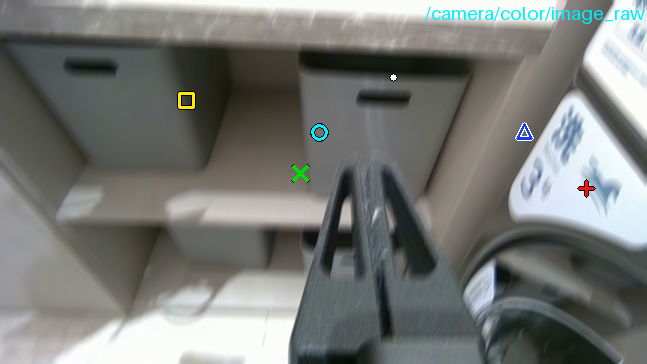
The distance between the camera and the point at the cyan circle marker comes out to 59 cm.
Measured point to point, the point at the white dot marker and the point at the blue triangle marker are 18 cm apart.
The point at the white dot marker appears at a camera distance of 50 cm.
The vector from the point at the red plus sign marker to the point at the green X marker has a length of 57 cm.
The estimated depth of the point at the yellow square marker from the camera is 65 cm.
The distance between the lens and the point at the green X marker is 79 cm.
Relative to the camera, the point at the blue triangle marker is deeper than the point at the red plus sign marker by 15 cm.
